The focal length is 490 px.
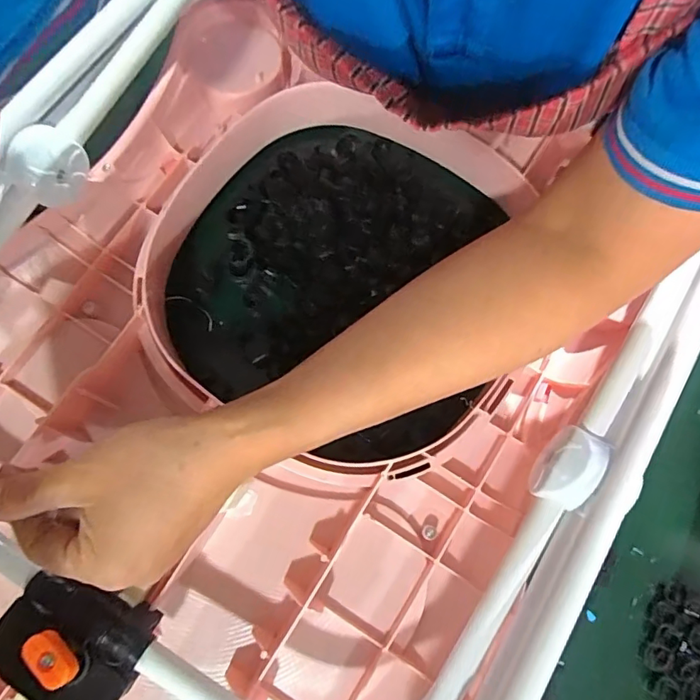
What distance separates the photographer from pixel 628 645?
35.5 centimetres

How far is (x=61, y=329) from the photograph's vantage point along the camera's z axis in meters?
0.364

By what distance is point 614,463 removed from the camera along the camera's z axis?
0.265m

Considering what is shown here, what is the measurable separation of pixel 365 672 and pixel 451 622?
0.219ft

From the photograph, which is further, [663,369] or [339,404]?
[663,369]

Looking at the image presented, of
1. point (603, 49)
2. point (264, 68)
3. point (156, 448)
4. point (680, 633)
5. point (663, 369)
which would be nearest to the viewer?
point (603, 49)

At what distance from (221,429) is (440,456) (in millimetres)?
159

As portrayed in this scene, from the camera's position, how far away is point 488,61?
0.232 m

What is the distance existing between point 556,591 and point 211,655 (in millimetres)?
228

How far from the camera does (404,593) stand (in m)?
0.329

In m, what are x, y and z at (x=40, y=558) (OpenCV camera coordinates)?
(-0.148, 0.100, 0.228)

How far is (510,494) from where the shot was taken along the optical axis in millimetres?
331

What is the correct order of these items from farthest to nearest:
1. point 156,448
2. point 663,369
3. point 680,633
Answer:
1. point 680,633
2. point 663,369
3. point 156,448

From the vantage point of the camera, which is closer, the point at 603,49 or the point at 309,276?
the point at 603,49

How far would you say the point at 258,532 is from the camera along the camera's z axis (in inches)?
13.14

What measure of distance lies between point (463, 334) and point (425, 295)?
36 mm

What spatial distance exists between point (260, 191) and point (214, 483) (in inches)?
10.18

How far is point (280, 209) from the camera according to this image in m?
0.407

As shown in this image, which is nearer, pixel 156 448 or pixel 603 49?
pixel 603 49

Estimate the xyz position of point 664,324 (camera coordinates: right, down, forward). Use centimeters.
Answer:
(18.8, -1.5, 29.9)

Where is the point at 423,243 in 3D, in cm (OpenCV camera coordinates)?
(5.6, -8.1, 38.4)

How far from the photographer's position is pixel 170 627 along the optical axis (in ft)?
1.061

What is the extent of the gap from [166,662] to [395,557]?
15.4 centimetres
